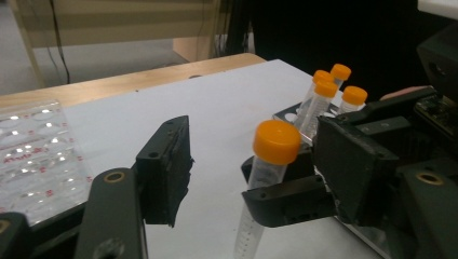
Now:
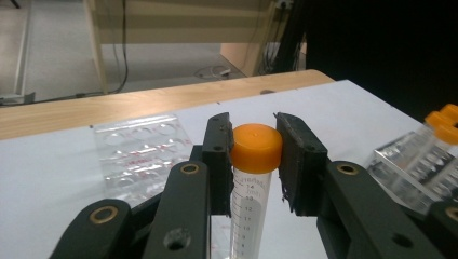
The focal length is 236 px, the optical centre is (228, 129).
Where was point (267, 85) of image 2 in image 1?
[196, 71]
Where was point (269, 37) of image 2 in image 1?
[218, 29]
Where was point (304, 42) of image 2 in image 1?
[250, 32]
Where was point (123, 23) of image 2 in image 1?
[54, 23]
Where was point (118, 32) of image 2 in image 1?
[50, 34]
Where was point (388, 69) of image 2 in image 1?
[326, 49]
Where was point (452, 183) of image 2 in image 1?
hidden
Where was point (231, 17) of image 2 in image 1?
[176, 11]
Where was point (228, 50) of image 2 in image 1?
[180, 46]
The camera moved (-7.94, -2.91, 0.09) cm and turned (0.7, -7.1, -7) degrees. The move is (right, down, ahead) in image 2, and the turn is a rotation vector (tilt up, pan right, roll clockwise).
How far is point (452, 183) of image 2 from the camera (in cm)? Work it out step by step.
Match in image 1: hidden, so can't triangulate
Depth by eye ≈ 24.2 cm
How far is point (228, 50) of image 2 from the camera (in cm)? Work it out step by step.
Match in image 1: (180, 46)
Lens distortion: small
With the camera's turn undone = (180, 46) rotated by (-0.7, 7.1, 7) degrees = (220, 47)
Parallax in x = 220 - 228 = -8 px, too small to triangulate
Depth by eye ≈ 221.5 cm
